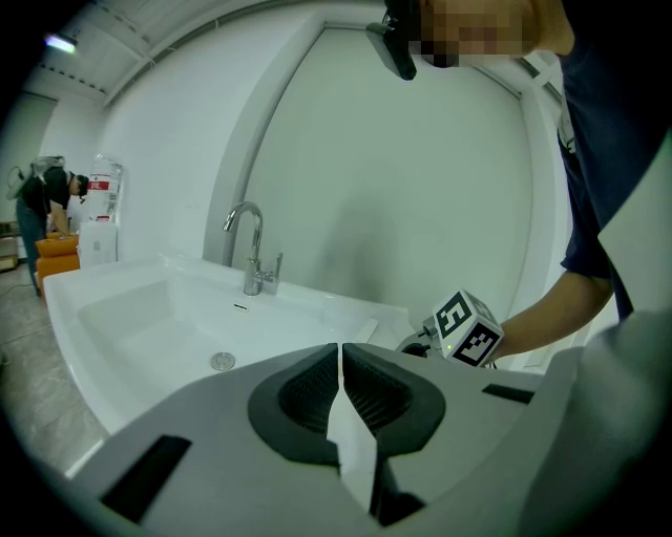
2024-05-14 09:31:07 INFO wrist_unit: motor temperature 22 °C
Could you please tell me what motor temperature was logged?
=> 22 °C
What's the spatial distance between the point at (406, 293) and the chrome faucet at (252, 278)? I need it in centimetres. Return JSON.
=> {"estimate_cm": 57.7}
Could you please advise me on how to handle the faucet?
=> Move its lever gently rather than pulling on the curved spout.
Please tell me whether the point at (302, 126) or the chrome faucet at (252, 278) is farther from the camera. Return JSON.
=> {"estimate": "point at (302, 126)"}
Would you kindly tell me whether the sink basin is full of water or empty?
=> The sink basin looks empty.
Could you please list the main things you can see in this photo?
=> There is a white sink with a metal faucet, a cube with black-and-white markers, black gripper jaws, and two people.
